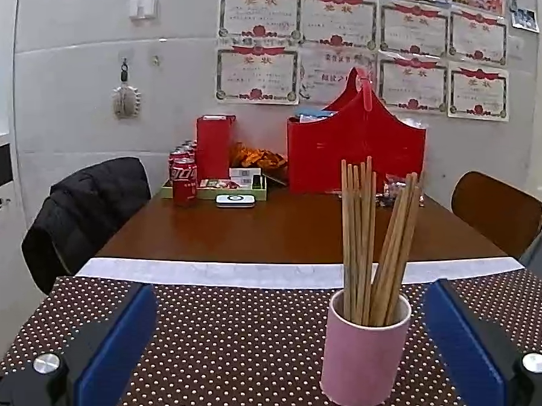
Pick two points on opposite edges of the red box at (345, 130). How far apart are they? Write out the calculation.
Real span ≈ 40.7 cm
Opposite edges: (286, 130), (424, 130)
Span in the image = 424 - 286 = 138 px
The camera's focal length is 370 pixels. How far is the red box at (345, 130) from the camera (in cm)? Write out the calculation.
Distance = focal length * real span / span in the image = 370 * 40.7 / 138 = 109.1 cm
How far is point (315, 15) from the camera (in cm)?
113.2
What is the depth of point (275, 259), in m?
0.655
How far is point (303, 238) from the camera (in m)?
0.758
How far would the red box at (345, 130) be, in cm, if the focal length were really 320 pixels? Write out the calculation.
Distance = focal length * real span / span in the image = 320 * 40.7 / 138 = 94.4 cm
